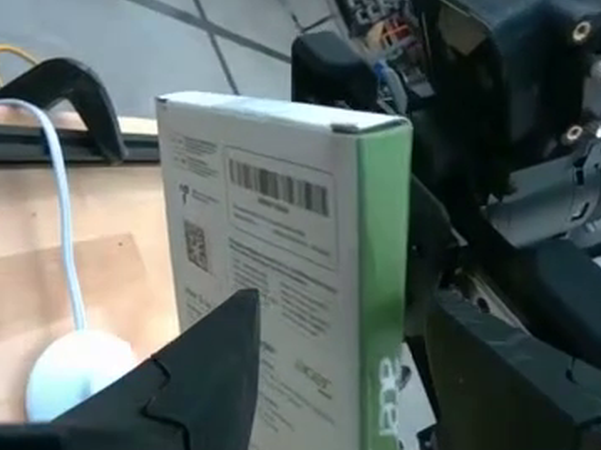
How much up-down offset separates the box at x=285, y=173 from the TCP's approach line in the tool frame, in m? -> 0.027 up
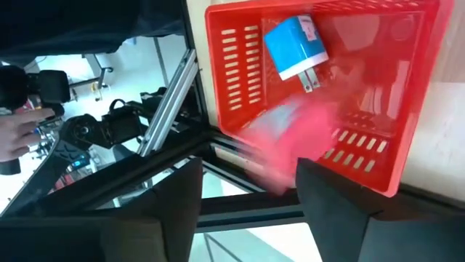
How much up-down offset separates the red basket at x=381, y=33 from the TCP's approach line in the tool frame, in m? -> 0.061 up
